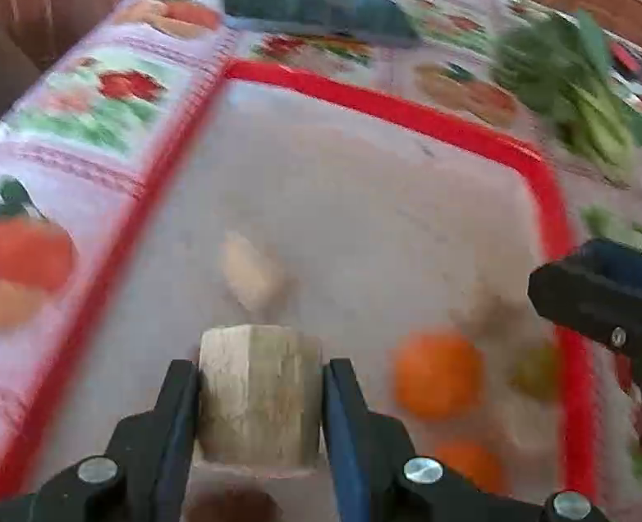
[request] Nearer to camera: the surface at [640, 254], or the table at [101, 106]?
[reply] the surface at [640, 254]
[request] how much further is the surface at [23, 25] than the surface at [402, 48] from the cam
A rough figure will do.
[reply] around 72 cm
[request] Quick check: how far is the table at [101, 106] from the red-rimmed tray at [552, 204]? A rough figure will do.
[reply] around 26 cm
